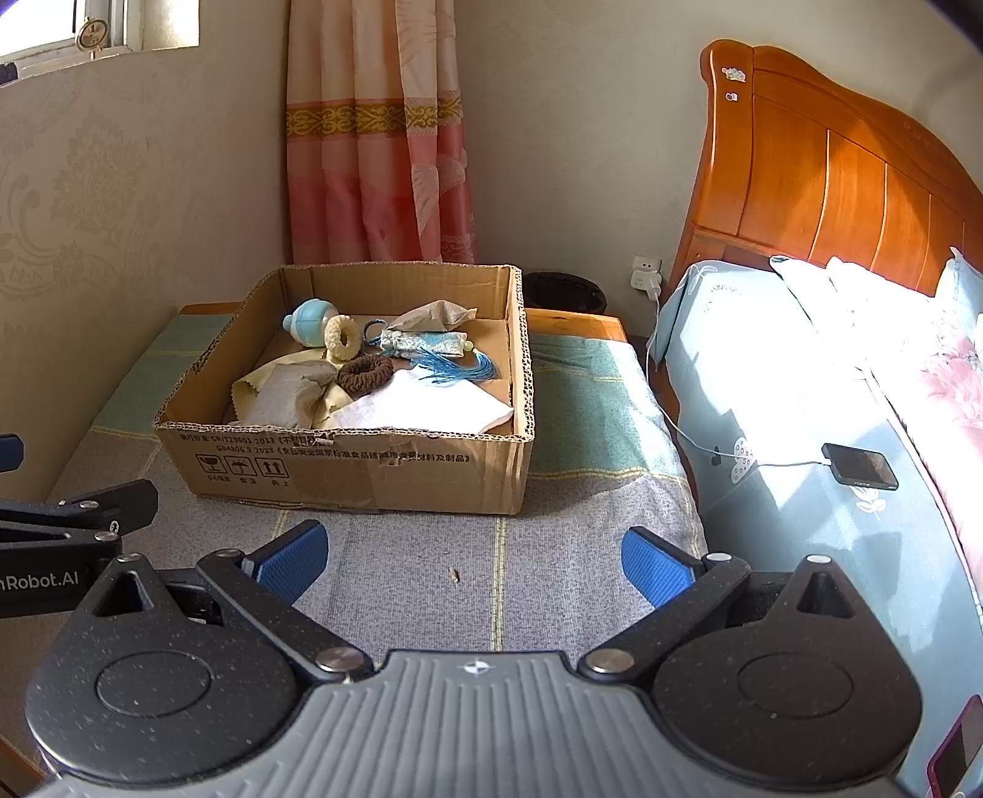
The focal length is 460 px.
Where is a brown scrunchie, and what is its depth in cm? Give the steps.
Position in the image: (366, 375)
Endpoints: (340, 386), (391, 360)
Size in the image = √((391 - 340)² + (386 - 360)²) = 57 px
Physical size ≈ 4.7 cm
Depth = focal length · physical size / size in the image = 460 · 4.7 / 57 = 37.9 cm
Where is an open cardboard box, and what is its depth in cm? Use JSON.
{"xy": [344, 467], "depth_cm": 27.4}
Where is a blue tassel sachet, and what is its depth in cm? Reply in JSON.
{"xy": [433, 344], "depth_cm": 39.5}
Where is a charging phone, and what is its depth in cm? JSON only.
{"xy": [861, 467], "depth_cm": 50.3}
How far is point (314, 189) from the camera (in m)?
0.747
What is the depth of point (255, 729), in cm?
4.0
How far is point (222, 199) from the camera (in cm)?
55.8
